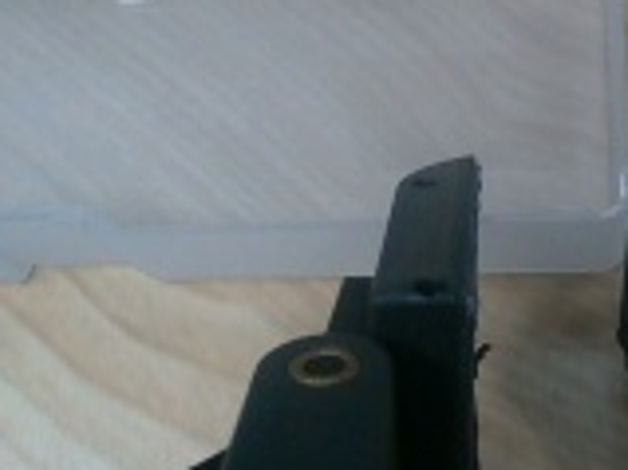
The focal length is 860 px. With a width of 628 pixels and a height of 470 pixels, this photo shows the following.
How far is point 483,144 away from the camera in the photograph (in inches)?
5.24

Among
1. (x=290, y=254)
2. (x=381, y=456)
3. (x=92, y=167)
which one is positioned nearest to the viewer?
(x=381, y=456)

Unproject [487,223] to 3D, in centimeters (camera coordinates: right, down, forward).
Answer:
(2.5, -0.2, 12.1)

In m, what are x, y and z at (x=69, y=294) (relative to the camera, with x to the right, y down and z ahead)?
(-0.038, 0.009, 0.145)

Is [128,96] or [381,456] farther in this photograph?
[128,96]

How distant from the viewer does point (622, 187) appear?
0.354 ft

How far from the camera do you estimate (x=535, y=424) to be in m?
0.114

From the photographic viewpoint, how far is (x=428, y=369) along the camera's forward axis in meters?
0.075

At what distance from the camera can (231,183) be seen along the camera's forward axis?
0.473 feet

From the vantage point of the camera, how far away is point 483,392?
0.386 feet

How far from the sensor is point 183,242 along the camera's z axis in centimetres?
13.8

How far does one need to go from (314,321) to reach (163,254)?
0.094ft

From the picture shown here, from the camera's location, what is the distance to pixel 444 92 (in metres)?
0.139

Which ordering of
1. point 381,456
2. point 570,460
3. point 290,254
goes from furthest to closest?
point 290,254
point 570,460
point 381,456

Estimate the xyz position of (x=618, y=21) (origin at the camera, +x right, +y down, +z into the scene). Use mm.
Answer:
(48, -34, 130)

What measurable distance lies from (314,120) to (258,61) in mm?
17

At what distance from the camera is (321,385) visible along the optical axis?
71 millimetres

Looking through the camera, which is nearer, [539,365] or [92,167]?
[539,365]

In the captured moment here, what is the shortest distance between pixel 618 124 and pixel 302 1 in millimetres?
62

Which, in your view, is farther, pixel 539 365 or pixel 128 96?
pixel 128 96

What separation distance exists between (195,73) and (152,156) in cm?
1.7

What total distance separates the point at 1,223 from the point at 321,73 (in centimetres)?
5.7
